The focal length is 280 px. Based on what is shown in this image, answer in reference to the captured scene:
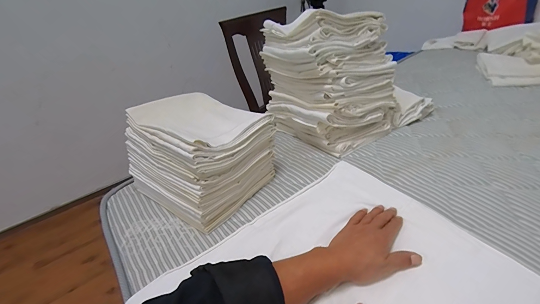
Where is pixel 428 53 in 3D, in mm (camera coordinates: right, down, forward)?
(631, -389, 1092)

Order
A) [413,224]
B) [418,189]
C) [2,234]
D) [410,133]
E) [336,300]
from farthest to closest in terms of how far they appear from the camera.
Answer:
[2,234] → [410,133] → [418,189] → [413,224] → [336,300]

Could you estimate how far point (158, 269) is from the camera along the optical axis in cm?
45.7

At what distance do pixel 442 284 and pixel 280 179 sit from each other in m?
0.34

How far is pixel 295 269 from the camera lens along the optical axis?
372 millimetres

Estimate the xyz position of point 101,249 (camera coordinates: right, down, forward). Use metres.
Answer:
(-0.742, 0.428, 1.235)

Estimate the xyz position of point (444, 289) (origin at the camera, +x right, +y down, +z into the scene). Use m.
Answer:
(0.251, 0.198, 0.387)

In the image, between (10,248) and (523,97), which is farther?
(10,248)

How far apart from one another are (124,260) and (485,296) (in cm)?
57.0

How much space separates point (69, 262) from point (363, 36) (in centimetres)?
136.7

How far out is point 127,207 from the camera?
0.59m

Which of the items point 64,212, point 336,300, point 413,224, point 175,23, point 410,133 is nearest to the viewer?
point 336,300

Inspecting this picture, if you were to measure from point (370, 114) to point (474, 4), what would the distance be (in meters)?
0.89

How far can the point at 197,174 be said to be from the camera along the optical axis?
458mm

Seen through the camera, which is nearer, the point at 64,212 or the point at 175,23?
the point at 175,23

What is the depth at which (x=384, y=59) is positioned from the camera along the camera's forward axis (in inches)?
25.16

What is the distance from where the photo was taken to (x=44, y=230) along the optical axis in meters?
1.21

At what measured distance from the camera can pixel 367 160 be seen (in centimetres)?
63.5

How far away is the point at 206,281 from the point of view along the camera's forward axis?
12.91 inches

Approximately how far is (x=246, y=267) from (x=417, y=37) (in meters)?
1.84

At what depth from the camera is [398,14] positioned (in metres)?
1.65

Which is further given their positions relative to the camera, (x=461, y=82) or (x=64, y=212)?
(x=64, y=212)

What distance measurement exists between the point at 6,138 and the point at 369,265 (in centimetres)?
92.5
